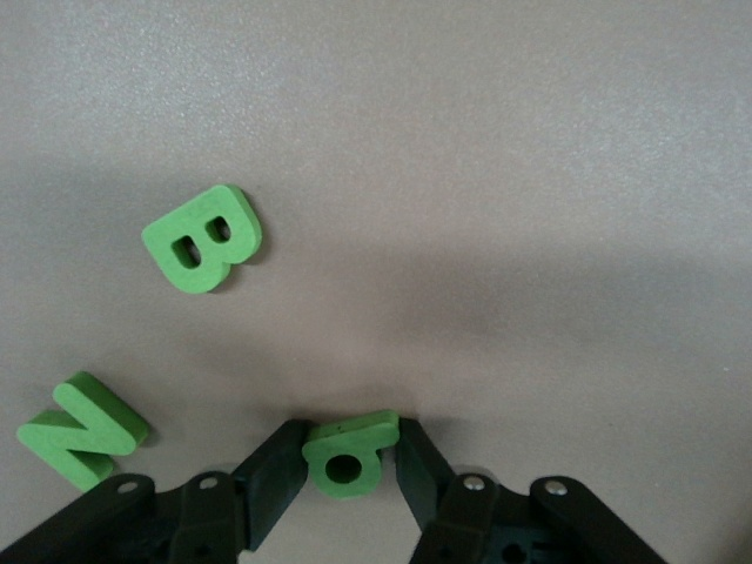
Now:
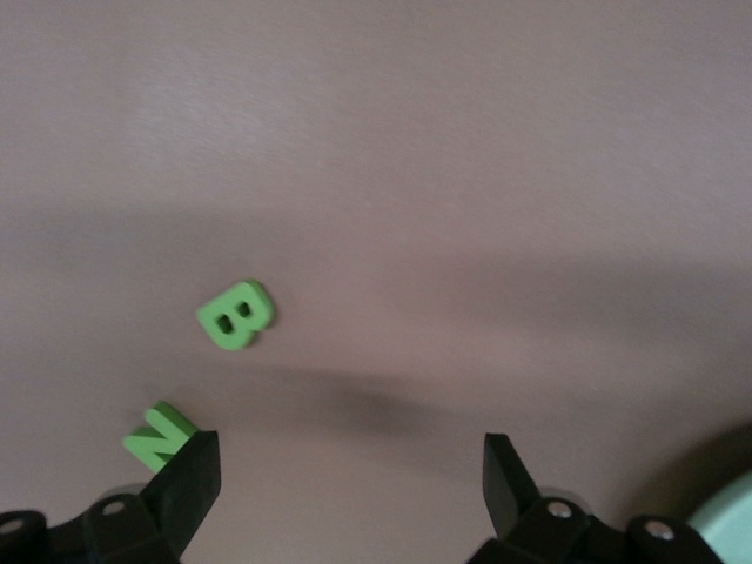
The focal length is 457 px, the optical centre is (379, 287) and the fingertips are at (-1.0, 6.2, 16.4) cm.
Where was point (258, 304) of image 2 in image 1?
[240, 222]
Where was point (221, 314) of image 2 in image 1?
[182, 235]
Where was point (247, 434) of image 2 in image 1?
[209, 427]
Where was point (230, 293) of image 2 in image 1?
[199, 202]
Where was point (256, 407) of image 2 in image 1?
[227, 384]
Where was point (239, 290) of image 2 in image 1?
[213, 199]
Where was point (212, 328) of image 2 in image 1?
[166, 258]
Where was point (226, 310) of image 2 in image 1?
[190, 230]
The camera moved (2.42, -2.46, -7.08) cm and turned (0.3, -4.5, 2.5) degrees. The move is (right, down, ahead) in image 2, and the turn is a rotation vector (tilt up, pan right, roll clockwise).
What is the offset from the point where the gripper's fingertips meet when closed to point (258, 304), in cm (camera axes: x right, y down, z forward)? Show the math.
Match in image 1: (240, 222)
Lens distortion: small
Without the rotation = (240, 222) rotated by (-0.3, 4.5, -2.5) degrees = (276, 231)
Parallax in y = 231 - 304 = -73 px
Pixels from centre = 231 - 287 = -56 px
Depth = (focal length * move down - pixels from centre * move ahead) / parallax = (457 * (-2.46) - (-56) * (-7.08)) / (-73) = (-1124.22 - 396.48) / (-73) = -1520.7 / (-73) = 20.8 cm
Right of the camera = (x - centre x) * depth / focal length = (258 - 379) * 20.8 / 457 = -5.5 cm
Down from the camera = (y - centre y) * depth / focal length = (304 - 287) * 20.8 / 457 = 0.8 cm
Offset = (right, down, depth) - fingertips = (-5.5, 0.8, 20.8) - (-1.0, 6.2, 16.4) = (-4.5, -5.4, 4.4) cm
Between the fingers? no
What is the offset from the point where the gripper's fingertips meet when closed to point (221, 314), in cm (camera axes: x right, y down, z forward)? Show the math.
Match in image 1: (182, 235)
Lens distortion: small
Without the rotation = (182, 235) rotated by (-0.3, 4.5, -2.5) degrees = (221, 247)
Parallax in y = 247 - 314 = -67 px
Pixels from centre = 247 - 287 = -40 px
Depth = (focal length * move down - pixels from centre * move ahead) / parallax = (457 * (-2.46) - (-40) * (-7.08)) / (-67) = (-1124.22 - 283.2) / (-67) = -1407.42 / (-67) = 21.0 cm
Right of the camera = (x - centre x) * depth / focal length = (221 - 379) * 21.0 / 457 = -7.3 cm
Down from the camera = (y - centre y) * depth / focal length = (314 - 287) * 21.0 / 457 = 1.2 cm
Offset = (right, down, depth) - fingertips = (-7.3, 1.2, 21.0) - (-1.0, 6.2, 16.4) = (-6.3, -5.0, 4.6) cm
Between the fingers? no
